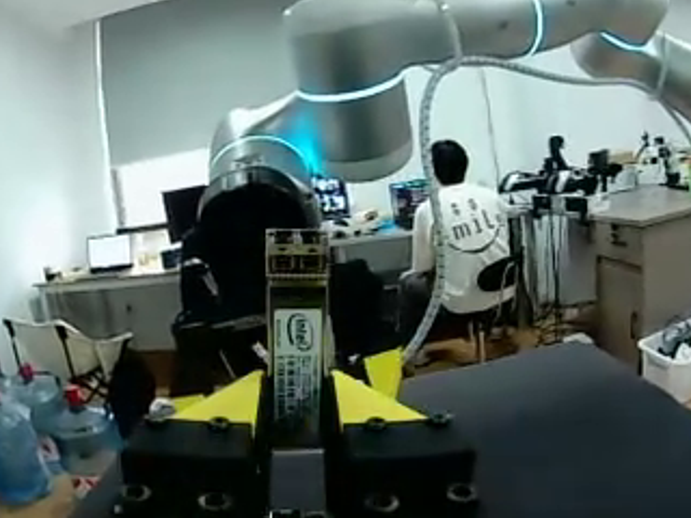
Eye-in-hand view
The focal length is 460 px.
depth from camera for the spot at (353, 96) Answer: approximately 0.36 m
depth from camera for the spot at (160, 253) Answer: approximately 2.67 m
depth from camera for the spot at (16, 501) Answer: approximately 1.25 m
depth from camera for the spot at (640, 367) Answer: approximately 1.65 m
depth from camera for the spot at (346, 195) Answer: approximately 2.86 m
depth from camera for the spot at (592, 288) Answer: approximately 2.01 m
